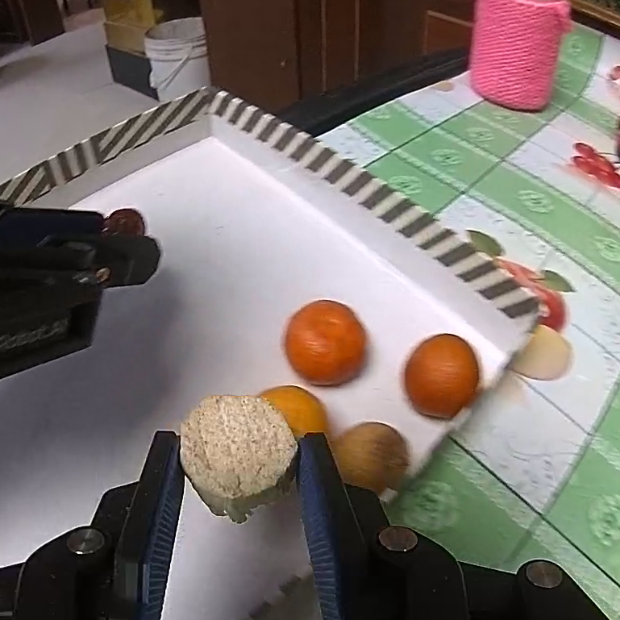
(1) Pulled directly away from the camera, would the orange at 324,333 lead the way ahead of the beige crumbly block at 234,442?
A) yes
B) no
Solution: A) yes
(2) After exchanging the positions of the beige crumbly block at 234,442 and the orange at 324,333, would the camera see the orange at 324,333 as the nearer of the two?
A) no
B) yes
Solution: B) yes
